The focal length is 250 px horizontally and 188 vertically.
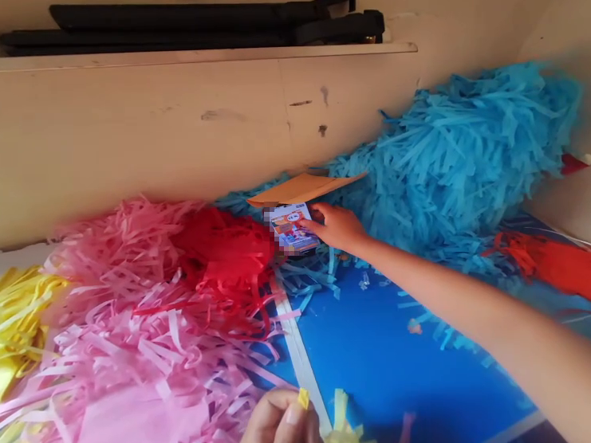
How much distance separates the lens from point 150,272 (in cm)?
50.0

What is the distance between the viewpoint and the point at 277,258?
1.612 feet

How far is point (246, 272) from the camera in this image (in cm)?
45.7

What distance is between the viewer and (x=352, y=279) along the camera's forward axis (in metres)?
0.463

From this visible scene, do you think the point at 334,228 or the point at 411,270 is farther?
the point at 334,228

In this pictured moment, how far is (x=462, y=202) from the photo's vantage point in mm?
405

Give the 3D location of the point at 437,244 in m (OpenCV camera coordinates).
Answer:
(0.276, 0.059, 0.464)

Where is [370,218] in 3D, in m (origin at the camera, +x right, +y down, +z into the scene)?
(0.137, -0.007, 0.444)

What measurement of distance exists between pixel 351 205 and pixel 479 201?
0.234 metres

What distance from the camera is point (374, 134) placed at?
0.527 meters

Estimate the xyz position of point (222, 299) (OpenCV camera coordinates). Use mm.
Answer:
(-111, 163, 457)

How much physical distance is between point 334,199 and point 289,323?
11.30 inches

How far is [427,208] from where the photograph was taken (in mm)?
411

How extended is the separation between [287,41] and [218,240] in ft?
1.446

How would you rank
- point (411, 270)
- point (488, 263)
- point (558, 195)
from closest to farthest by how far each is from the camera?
point (411, 270) → point (488, 263) → point (558, 195)

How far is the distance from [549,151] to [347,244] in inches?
15.66

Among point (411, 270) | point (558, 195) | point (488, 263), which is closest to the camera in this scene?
point (411, 270)

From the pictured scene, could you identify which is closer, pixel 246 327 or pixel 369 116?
pixel 246 327

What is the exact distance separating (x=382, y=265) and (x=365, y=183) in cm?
20.3

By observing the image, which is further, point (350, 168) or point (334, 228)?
point (350, 168)

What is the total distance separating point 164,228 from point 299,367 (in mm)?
373

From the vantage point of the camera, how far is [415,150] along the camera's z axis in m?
0.387

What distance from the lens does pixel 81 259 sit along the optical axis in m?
0.466
